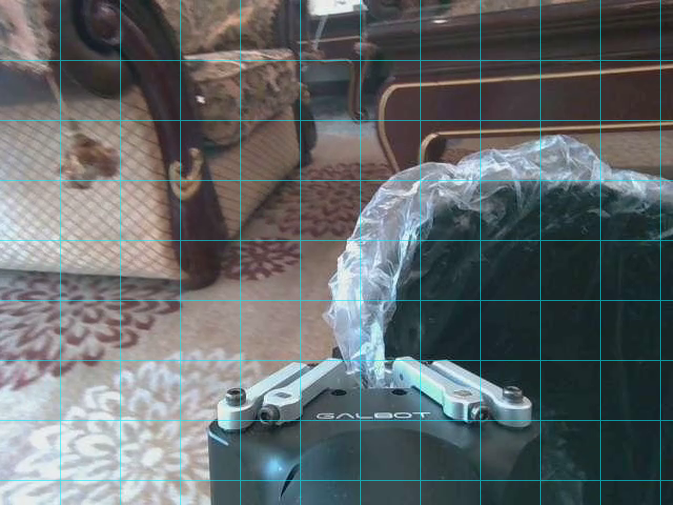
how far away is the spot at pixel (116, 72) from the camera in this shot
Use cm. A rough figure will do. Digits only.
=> 71
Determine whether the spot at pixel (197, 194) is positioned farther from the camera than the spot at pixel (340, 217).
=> No
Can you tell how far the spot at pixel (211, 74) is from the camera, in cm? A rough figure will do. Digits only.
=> 95
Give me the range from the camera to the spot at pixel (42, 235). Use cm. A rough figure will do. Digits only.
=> 96
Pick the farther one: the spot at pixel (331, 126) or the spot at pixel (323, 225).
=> spot at pixel (331, 126)
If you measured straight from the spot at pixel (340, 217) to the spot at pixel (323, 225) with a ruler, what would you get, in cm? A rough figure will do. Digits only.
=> 6
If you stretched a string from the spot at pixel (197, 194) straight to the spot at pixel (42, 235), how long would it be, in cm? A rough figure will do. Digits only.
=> 39
